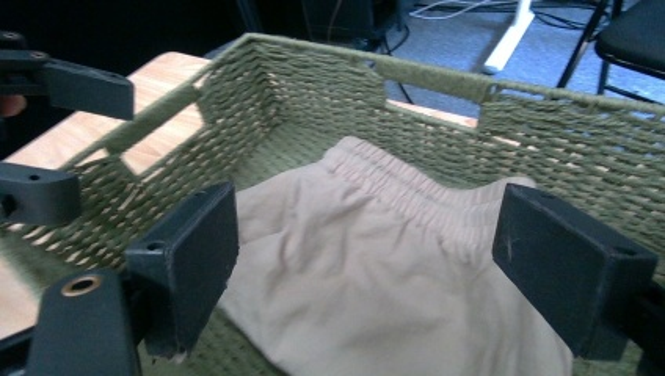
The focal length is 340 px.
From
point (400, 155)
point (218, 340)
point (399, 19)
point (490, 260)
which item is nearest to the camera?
point (490, 260)

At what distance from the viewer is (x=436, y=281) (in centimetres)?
23.5

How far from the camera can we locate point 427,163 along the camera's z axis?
31.9 cm

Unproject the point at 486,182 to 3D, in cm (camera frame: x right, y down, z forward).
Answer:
(13.4, -0.6, 29.2)

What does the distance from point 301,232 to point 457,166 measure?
151mm

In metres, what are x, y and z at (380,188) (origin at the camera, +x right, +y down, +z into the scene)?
(0.039, 0.000, 0.271)

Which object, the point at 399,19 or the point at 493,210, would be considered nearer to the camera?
the point at 493,210

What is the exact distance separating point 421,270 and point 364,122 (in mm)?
154

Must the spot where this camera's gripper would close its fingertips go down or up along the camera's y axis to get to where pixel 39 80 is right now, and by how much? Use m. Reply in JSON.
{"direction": "up", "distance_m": 0.063}

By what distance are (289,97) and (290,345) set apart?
250 mm

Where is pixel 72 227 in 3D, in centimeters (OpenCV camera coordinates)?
(-19.9, 3.0, 26.0)

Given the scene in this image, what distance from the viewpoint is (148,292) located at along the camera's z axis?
2.57 inches

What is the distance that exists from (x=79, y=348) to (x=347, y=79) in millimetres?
279

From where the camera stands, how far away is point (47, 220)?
127 millimetres

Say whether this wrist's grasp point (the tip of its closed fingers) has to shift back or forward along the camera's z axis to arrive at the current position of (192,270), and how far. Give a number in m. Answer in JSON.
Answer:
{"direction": "back", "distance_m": 0.041}

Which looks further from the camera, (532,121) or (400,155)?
(400,155)

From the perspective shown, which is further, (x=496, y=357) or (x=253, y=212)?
(x=253, y=212)

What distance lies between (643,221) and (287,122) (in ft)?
1.100

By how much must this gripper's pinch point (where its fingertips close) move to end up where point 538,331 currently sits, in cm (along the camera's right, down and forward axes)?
(9.8, 6.6, 6.2)

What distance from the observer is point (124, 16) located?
102.7 cm

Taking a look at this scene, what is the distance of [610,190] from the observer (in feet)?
0.750

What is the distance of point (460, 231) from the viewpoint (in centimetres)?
24.4

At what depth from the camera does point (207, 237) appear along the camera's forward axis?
0.078 meters

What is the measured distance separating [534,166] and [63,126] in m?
0.629

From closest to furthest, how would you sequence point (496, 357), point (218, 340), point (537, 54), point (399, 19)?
point (496, 357) → point (218, 340) → point (537, 54) → point (399, 19)

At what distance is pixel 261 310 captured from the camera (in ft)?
0.756

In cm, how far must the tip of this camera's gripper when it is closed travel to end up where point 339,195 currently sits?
14.5
